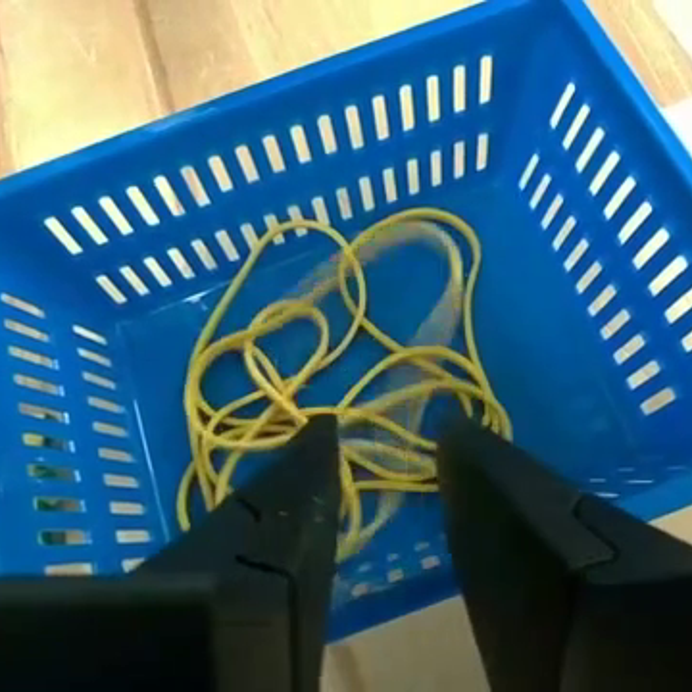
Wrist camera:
the slotted blue plastic tray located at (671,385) distance (gripper tips): 7.3 cm
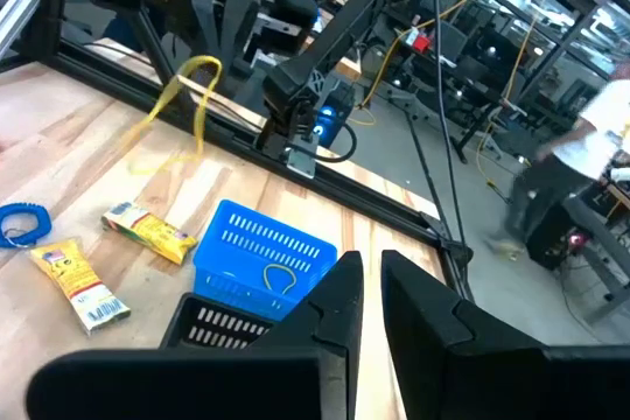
the slotted blue plastic tray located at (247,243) distance (gripper tips): 38.2 cm
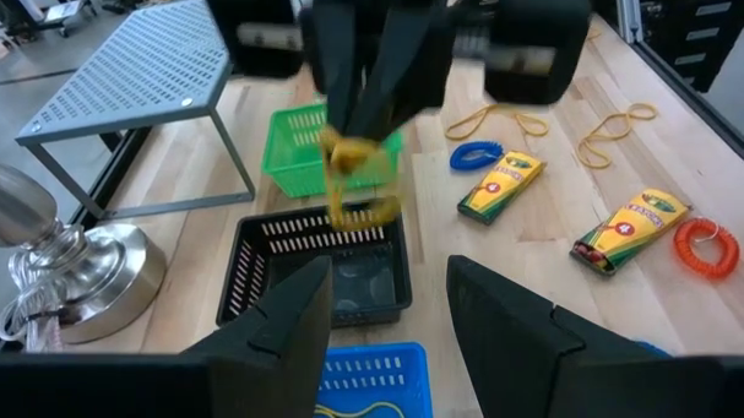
the green tray located at (296,124) distance (gripper tips): 41.7 cm
